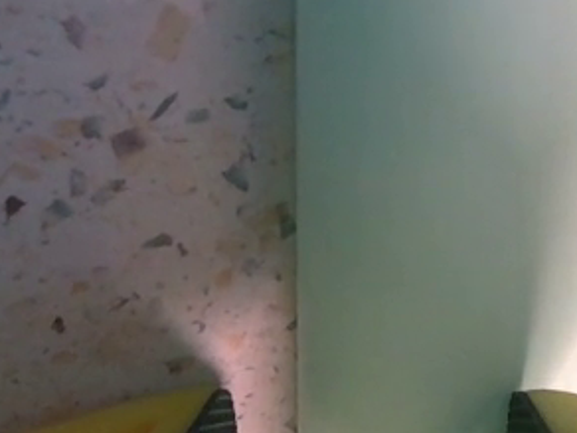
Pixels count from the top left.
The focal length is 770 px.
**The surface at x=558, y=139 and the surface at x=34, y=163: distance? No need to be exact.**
About 7 cm.

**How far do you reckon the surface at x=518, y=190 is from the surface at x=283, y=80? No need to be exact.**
About 4 cm.

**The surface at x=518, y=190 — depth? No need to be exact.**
About 10 cm.

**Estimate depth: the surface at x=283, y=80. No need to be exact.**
About 8 cm.

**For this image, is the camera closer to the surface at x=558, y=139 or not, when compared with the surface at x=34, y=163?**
No.

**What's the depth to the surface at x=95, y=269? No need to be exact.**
About 8 cm.

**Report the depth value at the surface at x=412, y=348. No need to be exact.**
About 11 cm.

